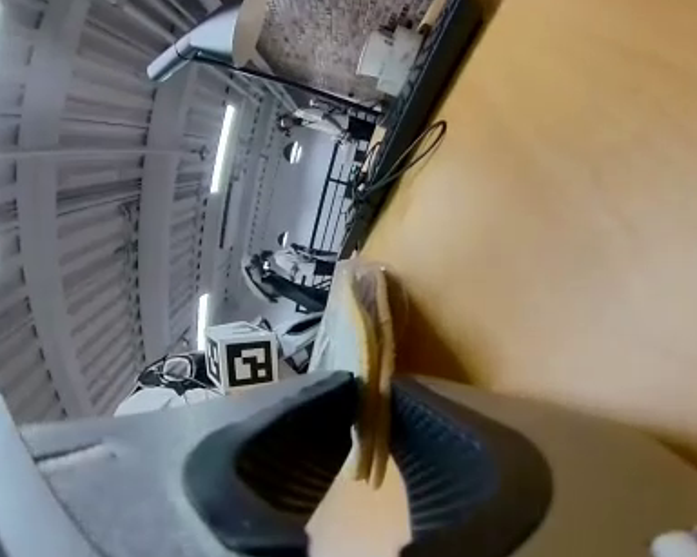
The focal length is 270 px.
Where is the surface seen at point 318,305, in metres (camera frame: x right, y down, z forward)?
(-0.218, 0.200, 2.003)

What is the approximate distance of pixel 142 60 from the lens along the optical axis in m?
1.858

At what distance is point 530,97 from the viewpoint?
9.2 cm

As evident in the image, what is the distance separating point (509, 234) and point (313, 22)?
3.067 meters

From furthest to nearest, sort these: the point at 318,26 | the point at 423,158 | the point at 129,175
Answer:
the point at 129,175, the point at 318,26, the point at 423,158

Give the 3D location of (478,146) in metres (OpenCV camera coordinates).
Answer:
(0.076, -0.076, 0.137)

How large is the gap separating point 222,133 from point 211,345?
3678 mm

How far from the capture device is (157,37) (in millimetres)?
1852

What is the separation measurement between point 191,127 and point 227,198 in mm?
1420

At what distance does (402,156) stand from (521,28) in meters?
0.168

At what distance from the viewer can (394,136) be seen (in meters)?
0.251

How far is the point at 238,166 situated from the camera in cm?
423.9

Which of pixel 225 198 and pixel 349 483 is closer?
pixel 349 483

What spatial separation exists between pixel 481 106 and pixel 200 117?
4451 mm

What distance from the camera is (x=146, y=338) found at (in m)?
3.497

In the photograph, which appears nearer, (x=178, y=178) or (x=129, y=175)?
(x=129, y=175)

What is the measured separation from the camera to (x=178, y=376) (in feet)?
3.975

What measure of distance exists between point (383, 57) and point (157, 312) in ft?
13.380

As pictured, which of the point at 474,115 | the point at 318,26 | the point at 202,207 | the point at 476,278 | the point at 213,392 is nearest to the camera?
the point at 476,278

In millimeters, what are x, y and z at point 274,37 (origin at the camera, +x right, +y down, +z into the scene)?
(-932, -2768, 2441)

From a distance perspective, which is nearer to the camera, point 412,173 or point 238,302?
point 412,173

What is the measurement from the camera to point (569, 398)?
0.061 meters

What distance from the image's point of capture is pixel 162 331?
3.470 m
